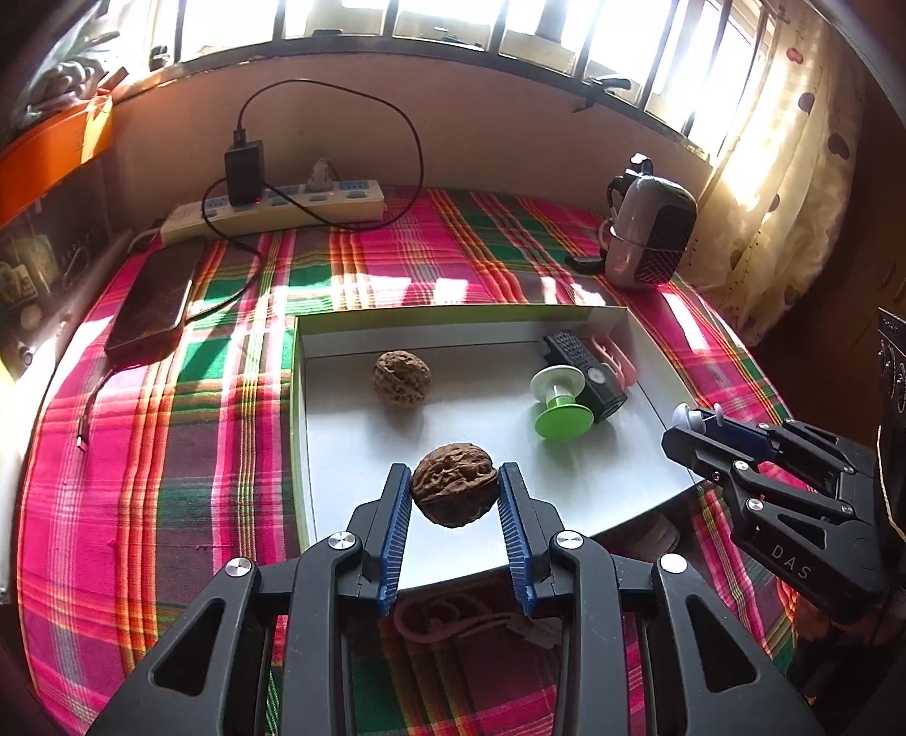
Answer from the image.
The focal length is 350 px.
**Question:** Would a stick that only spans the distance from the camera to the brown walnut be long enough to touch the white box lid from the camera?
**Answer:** No.

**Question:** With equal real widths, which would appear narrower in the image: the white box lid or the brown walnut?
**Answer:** The white box lid.

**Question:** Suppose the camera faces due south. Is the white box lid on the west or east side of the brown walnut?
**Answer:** West.

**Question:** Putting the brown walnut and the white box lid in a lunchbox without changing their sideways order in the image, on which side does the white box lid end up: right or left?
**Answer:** Right.

